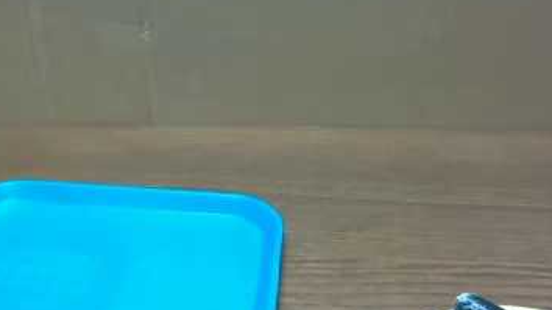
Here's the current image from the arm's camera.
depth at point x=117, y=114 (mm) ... 638
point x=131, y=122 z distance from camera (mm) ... 642
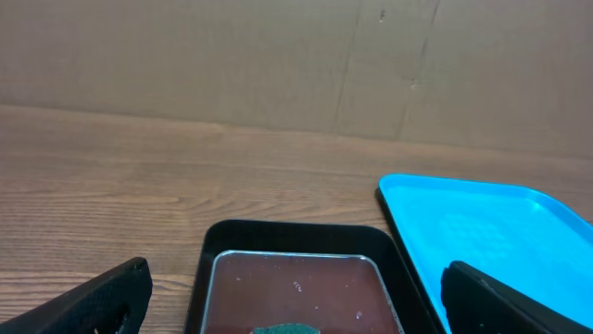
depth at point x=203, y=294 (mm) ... 262
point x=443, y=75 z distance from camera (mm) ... 599
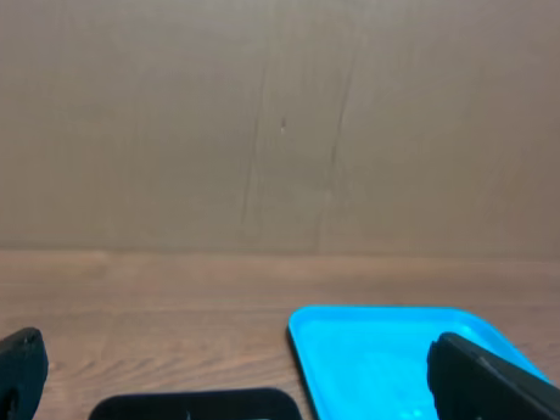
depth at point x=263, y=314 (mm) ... 557
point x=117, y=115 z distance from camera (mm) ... 564
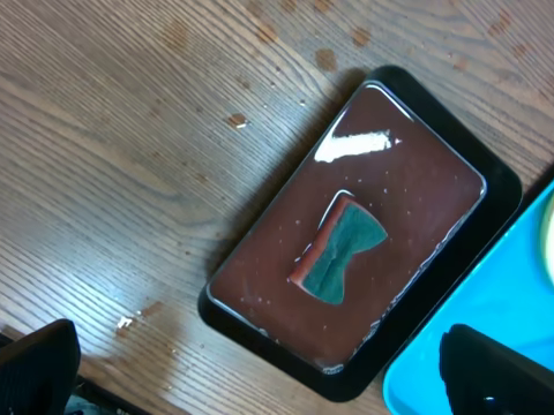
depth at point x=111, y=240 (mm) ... 331
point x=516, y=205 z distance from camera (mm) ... 348
